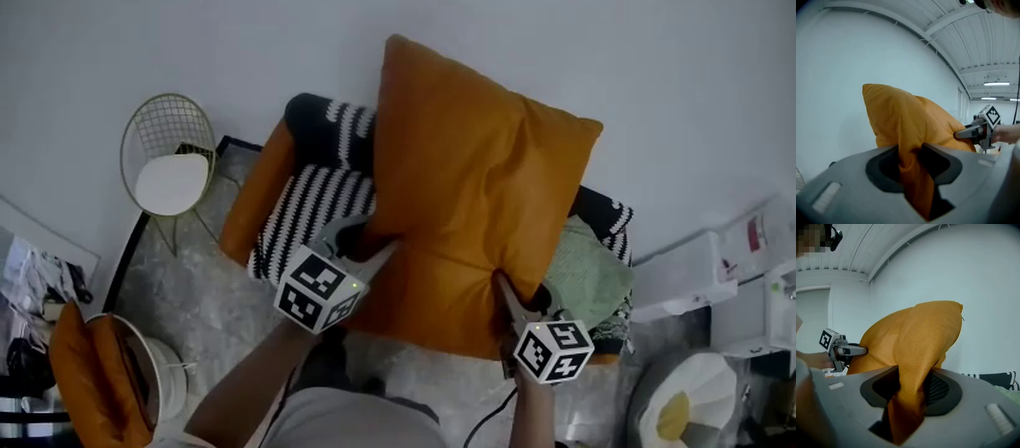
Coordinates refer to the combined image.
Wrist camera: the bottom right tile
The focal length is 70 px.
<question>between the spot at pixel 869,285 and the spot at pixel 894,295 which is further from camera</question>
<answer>The spot at pixel 869,285</answer>
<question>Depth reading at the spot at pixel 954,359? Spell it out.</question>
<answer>Seven hundred four millimetres</answer>
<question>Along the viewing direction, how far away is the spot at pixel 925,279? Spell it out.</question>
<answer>Seven hundred seventeen millimetres</answer>
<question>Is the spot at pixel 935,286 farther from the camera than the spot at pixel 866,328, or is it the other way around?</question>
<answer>The spot at pixel 866,328</answer>
